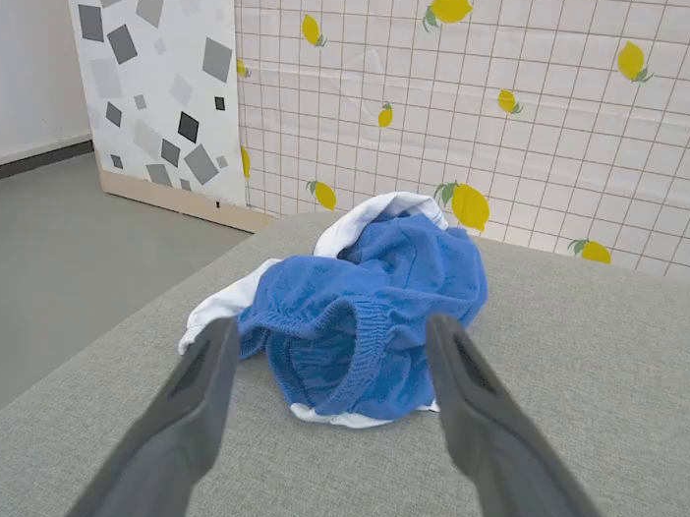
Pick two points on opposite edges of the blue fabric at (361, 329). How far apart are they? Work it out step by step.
True span ~ 13.6 cm
Edge pixels: (271, 369), (484, 277)
Span in the image = sqrt((484 - 271)**2 + (369 - 277)**2) = 232 px
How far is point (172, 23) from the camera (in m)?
1.110
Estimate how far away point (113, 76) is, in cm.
127.1
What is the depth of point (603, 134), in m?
0.823
